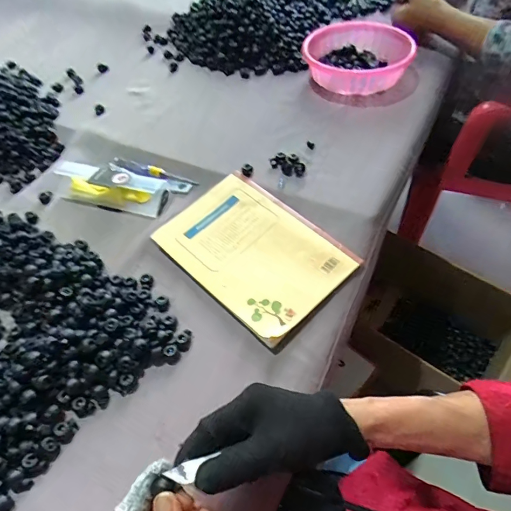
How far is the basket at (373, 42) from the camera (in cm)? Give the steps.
Endpoints: (302, 57), (415, 57)
Physical size ≈ 17.8 cm
Size in the image = 415 - 302 = 113 px
Focal length ≈ 420 px
Distance from the camera = focal length * physical size / size in the image = 420 * 17.8 / 113 = 66.2 cm
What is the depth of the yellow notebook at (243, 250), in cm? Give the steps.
Endpoints: (198, 198), (318, 307)
Physical size ≈ 18.5 cm
Size in the image = sqrt((318 - 198)^2 + (307 - 198)^2) = 162 px
Distance from the camera = focal length * physical size / size in the image = 420 * 18.5 / 162 = 48.0 cm
